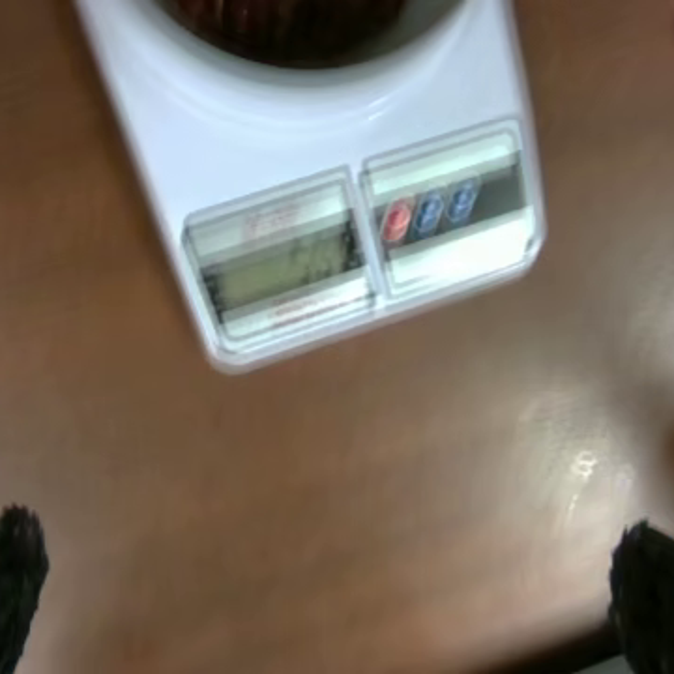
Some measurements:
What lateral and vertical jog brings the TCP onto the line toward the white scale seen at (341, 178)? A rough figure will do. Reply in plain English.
0in to the right and 1in up, then it's aligned.
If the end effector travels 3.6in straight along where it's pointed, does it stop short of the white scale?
Yes.
